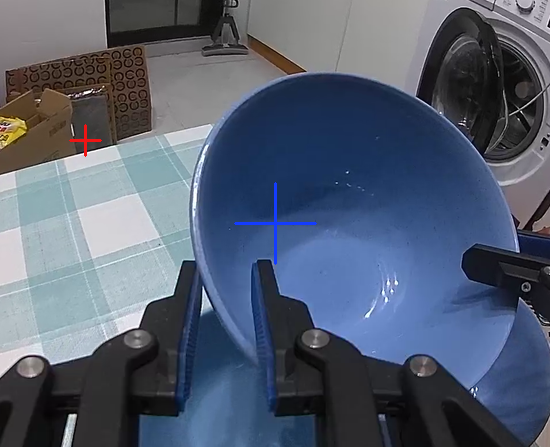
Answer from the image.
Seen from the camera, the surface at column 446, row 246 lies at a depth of 20 cm.
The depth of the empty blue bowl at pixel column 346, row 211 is 22 cm.
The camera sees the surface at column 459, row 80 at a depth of 88 cm.
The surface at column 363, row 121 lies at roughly 20 cm from the camera.
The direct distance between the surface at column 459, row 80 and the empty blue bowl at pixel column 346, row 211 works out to 92 cm.
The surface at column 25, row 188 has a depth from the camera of 36 cm.
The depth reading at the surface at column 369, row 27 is 120 cm.
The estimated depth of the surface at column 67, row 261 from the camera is 31 cm.
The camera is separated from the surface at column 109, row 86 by 98 cm.
